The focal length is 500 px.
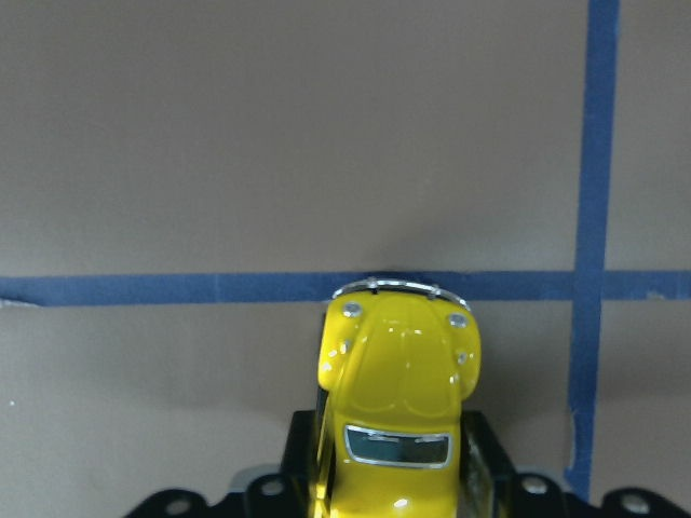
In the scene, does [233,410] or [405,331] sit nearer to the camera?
[405,331]

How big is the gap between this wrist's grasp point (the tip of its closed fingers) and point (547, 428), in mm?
58

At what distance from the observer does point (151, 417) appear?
16.8cm

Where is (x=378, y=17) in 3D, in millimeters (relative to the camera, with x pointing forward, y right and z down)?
(154, 9, -74)

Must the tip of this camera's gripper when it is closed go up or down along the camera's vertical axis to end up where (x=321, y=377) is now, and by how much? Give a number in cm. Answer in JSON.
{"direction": "up", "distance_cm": 2.4}

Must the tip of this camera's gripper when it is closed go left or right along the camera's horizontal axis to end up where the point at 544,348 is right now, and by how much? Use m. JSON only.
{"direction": "right", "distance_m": 0.054}

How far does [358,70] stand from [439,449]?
4.48 inches

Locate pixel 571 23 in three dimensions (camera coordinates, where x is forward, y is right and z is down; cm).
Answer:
(15.6, 6.9, -7.4)

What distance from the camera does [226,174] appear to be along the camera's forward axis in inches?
6.23

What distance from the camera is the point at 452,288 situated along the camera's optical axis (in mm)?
166

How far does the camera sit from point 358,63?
0.155m

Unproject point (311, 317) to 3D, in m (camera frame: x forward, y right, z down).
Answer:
(0.165, -0.013, 0.020)

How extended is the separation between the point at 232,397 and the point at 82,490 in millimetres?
62

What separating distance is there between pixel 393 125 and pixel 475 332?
0.069 m

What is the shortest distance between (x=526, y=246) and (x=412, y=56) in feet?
0.233

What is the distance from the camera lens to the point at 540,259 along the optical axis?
0.166 metres

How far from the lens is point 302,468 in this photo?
0.122m

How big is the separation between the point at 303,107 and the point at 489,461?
0.114 m

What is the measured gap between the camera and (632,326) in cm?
17.0

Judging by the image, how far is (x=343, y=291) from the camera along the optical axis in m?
0.161

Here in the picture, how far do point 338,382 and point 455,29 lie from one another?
0.113 metres

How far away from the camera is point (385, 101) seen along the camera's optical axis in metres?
0.157

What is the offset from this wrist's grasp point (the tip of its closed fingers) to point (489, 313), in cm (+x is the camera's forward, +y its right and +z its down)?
(0.7, 3.5, -4.0)

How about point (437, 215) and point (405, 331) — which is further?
point (437, 215)
